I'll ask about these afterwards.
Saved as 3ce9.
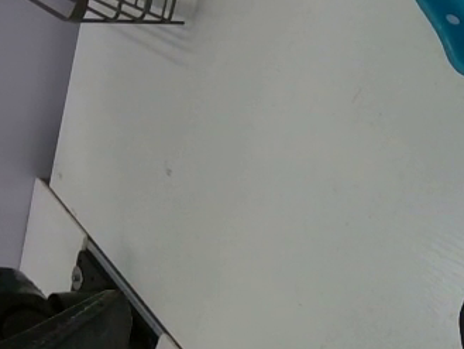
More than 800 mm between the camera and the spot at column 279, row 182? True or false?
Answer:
False
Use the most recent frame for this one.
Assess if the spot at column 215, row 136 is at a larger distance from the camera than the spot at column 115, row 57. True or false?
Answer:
False
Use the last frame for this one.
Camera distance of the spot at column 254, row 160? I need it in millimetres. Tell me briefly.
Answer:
449 mm.
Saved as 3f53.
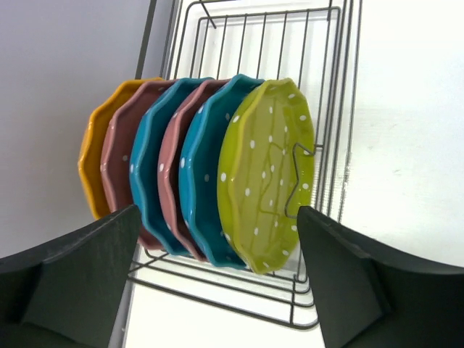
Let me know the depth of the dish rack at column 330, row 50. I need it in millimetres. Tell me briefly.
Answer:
Looks like 396 mm.
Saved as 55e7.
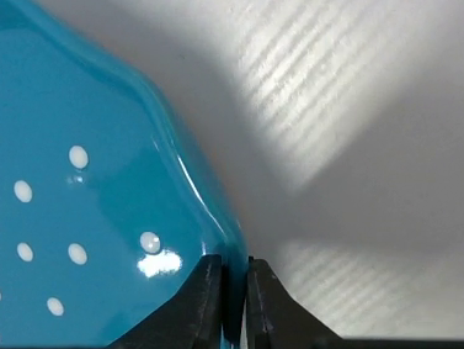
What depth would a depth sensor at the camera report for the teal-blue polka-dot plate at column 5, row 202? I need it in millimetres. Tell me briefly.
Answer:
Around 172 mm.
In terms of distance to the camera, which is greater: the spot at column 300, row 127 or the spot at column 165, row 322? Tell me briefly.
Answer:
The spot at column 300, row 127, I'd say.
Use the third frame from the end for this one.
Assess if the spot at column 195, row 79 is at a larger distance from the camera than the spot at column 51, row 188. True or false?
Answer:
False
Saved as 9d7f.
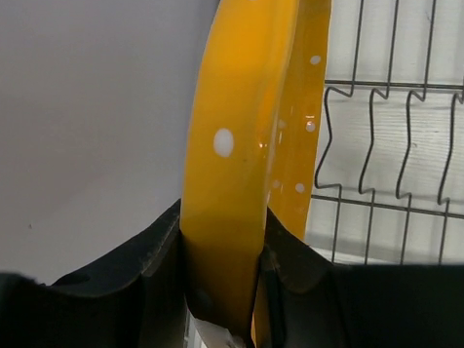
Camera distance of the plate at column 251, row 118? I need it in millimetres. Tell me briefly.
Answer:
Its depth is about 92 mm.
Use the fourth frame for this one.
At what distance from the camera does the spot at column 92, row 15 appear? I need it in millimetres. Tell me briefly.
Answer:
The spot at column 92, row 15 sits about 260 mm away.
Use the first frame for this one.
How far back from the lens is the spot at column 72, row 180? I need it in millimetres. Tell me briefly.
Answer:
It's roughly 739 mm from the lens.
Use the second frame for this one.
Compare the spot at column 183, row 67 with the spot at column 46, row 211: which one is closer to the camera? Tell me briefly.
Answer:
The spot at column 46, row 211 sits closer.
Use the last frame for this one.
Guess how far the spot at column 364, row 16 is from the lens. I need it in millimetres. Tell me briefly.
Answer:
353 mm from the camera.
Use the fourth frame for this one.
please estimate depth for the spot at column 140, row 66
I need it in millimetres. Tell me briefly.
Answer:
318 mm, roughly.
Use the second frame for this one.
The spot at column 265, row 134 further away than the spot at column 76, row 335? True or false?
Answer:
True
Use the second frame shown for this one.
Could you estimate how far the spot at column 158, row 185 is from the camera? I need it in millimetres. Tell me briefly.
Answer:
Roughly 243 mm from the viewpoint.
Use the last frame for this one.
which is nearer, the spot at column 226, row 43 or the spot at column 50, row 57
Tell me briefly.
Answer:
The spot at column 226, row 43 is closer.
